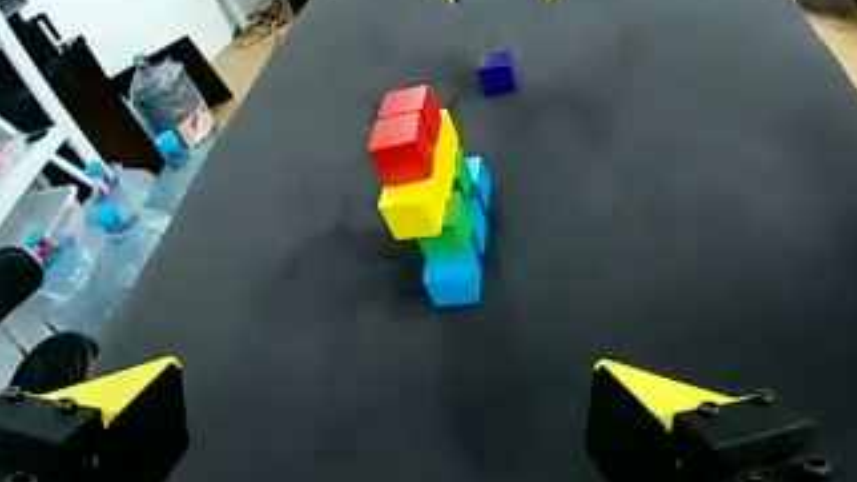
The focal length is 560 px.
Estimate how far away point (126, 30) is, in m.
2.44
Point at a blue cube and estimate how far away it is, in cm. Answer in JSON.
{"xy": [448, 278], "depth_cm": 35.2}
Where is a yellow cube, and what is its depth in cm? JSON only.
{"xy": [413, 206], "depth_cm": 32.8}
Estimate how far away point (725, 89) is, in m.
0.42
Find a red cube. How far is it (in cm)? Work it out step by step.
Pixel: (400, 139)
Endpoints: (400, 116), (415, 181)
Size in the image = sqrt((415 - 400)^2 + (181 - 116)^2) = 67 px
True size ≈ 4.0 cm
Distance from the camera = focal length * true size / size in the image = 560 * 4.0 / 67 = 33.4 cm
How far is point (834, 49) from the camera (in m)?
1.41
